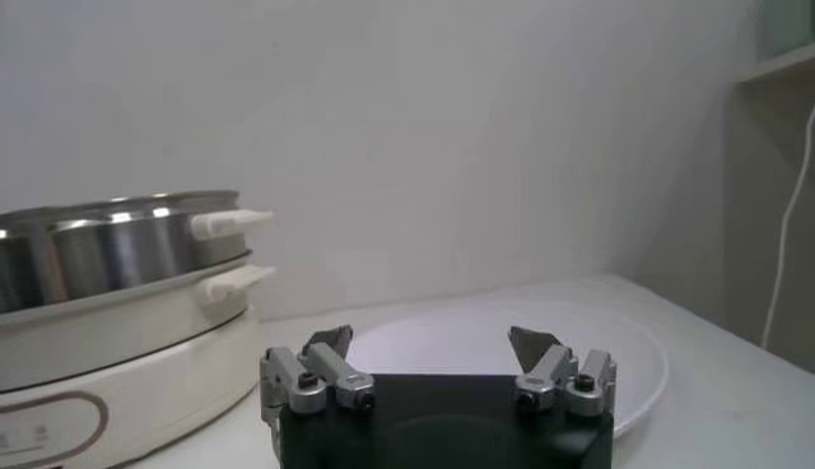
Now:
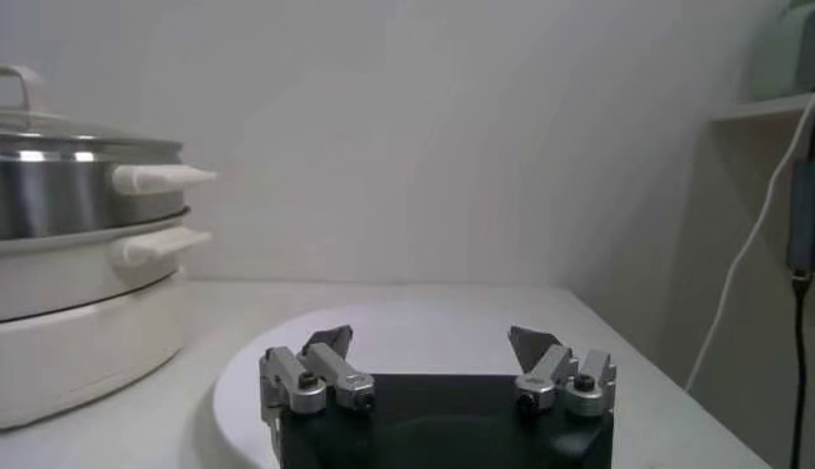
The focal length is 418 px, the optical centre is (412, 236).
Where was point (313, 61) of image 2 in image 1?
[337, 99]
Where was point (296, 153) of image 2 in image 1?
[333, 186]
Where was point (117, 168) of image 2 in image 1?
[193, 218]
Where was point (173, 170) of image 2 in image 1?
[238, 213]
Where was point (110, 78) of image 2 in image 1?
[161, 147]
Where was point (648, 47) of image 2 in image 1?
[654, 26]
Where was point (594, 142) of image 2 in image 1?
[616, 125]
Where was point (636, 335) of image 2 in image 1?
[696, 310]
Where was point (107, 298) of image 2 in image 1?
[197, 335]
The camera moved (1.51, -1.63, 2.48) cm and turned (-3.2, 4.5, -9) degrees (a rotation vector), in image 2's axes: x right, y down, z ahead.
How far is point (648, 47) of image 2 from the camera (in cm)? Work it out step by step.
Match in image 1: (654, 26)
Lens distortion: small
Corrected for the turn = (654, 26) rotated by (3.2, -4.5, 9) degrees = (648, 44)
Shift in y = 44 - 47 = -3 px, too small to triangulate
Depth ≈ 61.2 cm
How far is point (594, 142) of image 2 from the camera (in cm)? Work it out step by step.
Match in image 1: (616, 125)
Lens distortion: small
Corrected for the turn = (616, 125) rotated by (3.2, -4.5, 9) degrees = (595, 134)
Shift in y = 134 - 142 = -8 px, too small to triangulate
Depth ≈ 64.2 cm
